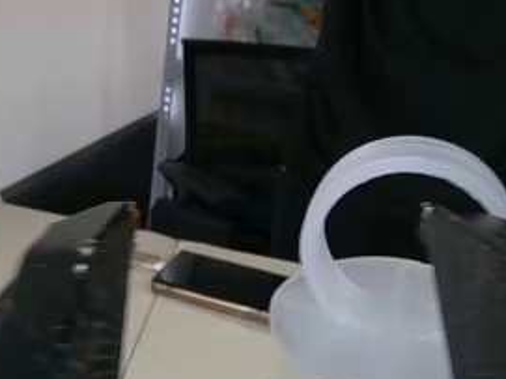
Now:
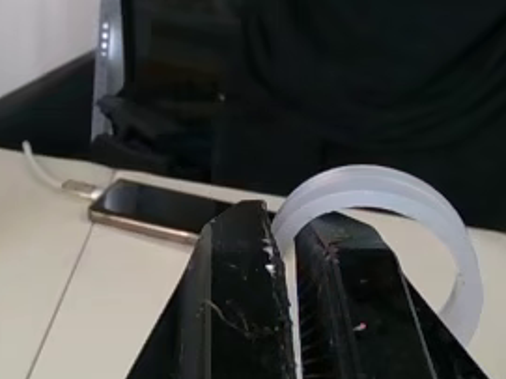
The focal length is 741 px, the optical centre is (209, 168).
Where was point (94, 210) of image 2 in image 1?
[157, 281]
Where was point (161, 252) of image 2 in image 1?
[222, 326]
